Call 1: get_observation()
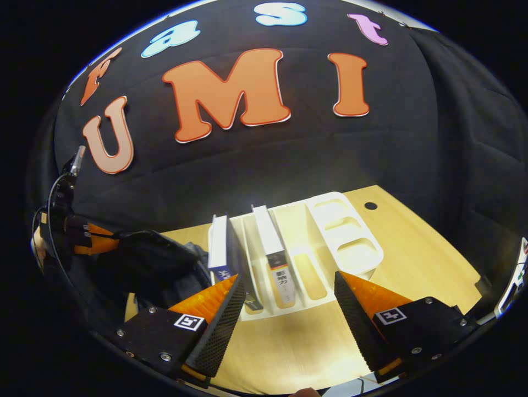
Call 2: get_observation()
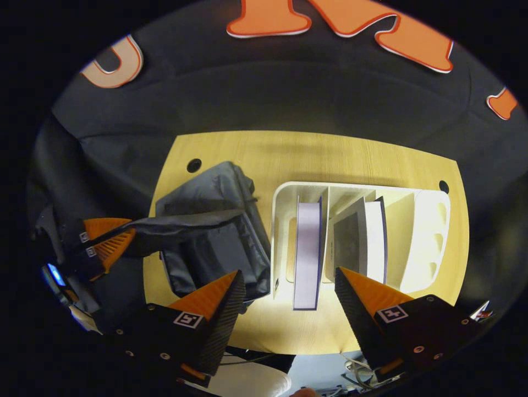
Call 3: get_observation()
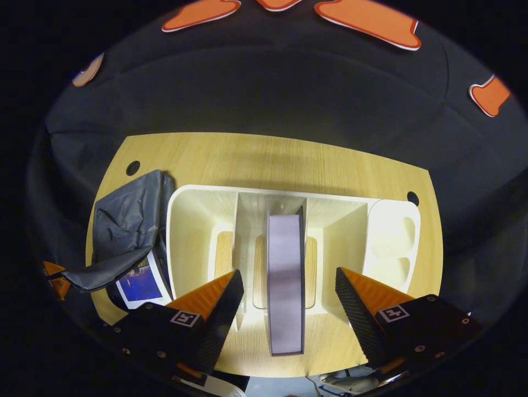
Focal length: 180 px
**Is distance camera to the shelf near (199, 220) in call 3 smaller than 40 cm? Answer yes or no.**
Yes

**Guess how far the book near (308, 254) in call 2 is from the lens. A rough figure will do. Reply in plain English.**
About 20 cm from the camera.

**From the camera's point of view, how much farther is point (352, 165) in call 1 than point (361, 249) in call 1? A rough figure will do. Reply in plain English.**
By about 33 cm.

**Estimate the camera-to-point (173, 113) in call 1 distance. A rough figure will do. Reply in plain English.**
The depth is 41 cm.

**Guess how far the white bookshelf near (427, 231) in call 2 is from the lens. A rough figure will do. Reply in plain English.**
Somewhere near 23 cm.

